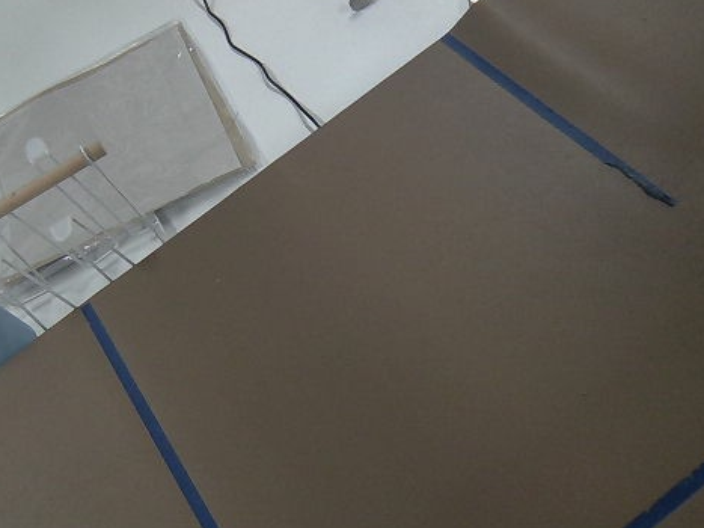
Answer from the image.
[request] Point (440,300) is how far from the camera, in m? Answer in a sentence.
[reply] Measured from the camera, point (440,300) is 0.530 metres away.
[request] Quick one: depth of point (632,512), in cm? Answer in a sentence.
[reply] Point (632,512) lies at roughly 43.5 centimetres from the camera.
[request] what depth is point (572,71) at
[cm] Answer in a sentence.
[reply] In camera coordinates, point (572,71) has a depth of 60.4 centimetres.
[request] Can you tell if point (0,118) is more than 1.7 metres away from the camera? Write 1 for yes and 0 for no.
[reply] 0
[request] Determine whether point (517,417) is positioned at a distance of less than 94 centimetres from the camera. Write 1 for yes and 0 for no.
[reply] 1
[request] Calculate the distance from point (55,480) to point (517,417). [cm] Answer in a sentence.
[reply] Measured in 3D, the distance from point (55,480) to point (517,417) is 35.2 centimetres.
